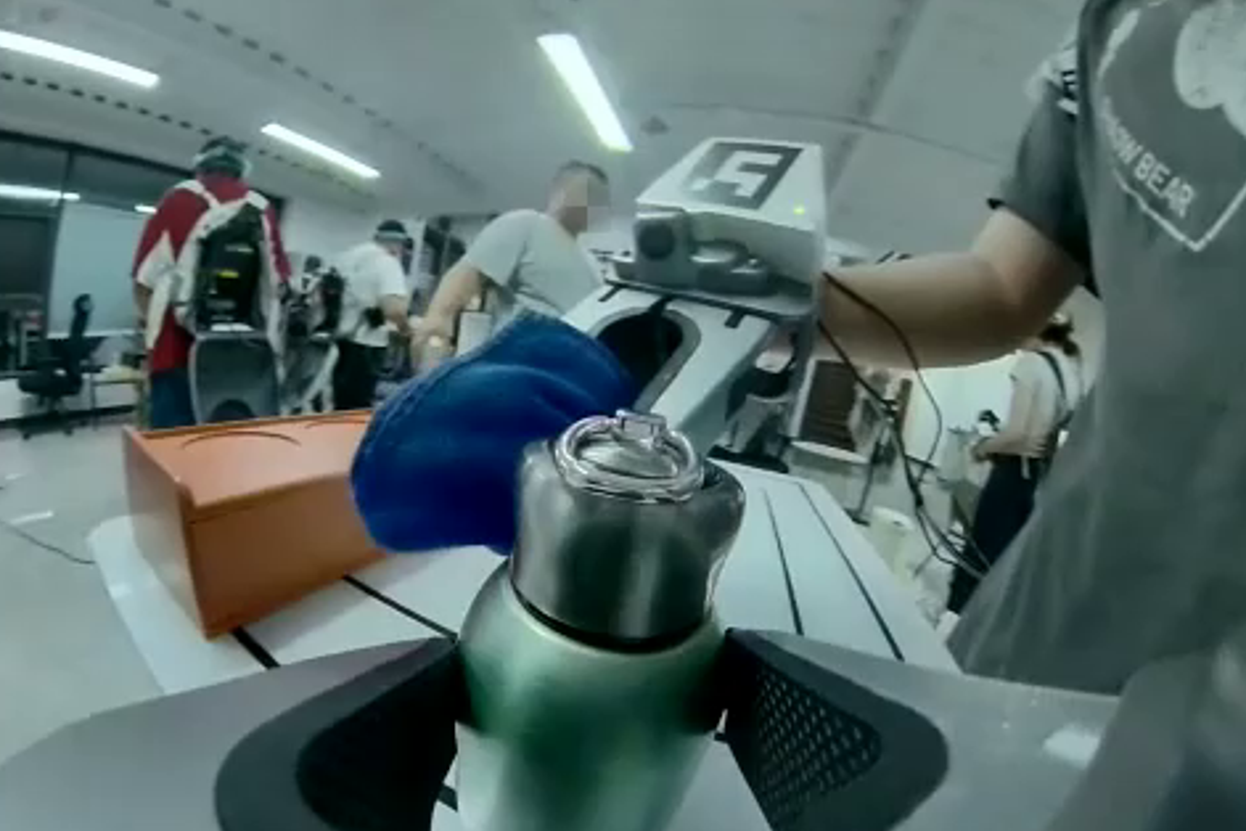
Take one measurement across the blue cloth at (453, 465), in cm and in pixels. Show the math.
Physical size ≈ 8.8 cm
Edge pixels: (387, 546), (570, 327)
Apparent size = sqrt((570 - 387)^2 + (546 - 327)^2) = 285 px
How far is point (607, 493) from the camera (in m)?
0.07
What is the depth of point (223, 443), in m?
0.22
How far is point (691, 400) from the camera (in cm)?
13.8
